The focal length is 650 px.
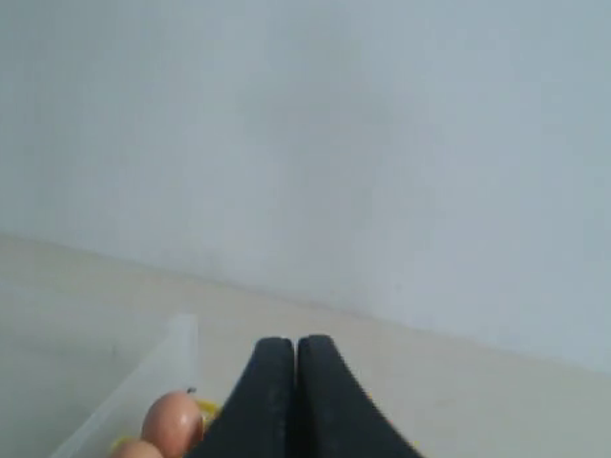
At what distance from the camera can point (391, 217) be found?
642 millimetres

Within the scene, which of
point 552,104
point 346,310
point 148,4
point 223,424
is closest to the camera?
point 223,424

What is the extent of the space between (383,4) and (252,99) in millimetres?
156

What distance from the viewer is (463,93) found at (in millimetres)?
568

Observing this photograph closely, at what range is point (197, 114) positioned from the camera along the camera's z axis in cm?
66.1

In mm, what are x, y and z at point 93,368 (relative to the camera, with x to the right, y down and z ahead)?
(-195, 128, 600)

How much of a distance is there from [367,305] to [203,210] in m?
0.204

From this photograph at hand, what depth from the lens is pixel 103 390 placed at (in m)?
0.581

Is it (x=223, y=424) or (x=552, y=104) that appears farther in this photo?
(x=552, y=104)

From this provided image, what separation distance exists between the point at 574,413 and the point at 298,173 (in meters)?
0.335

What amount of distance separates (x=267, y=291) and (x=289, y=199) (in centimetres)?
11.7

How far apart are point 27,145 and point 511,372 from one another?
58.5 centimetres

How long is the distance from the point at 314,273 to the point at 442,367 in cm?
15.9

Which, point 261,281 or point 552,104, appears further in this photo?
point 261,281

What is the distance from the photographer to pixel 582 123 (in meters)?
0.550

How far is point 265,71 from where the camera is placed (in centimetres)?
61.7

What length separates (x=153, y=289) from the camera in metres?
0.743

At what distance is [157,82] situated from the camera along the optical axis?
2.166 ft

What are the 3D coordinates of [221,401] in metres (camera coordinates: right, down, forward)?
(-0.075, 0.153, 0.582)

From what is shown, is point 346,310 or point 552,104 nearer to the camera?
point 552,104

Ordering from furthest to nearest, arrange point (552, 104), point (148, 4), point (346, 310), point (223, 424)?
point (346, 310) > point (148, 4) > point (552, 104) > point (223, 424)

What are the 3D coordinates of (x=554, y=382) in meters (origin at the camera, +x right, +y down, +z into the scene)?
(0.238, 0.146, 0.642)

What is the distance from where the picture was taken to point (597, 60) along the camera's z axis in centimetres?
52.6
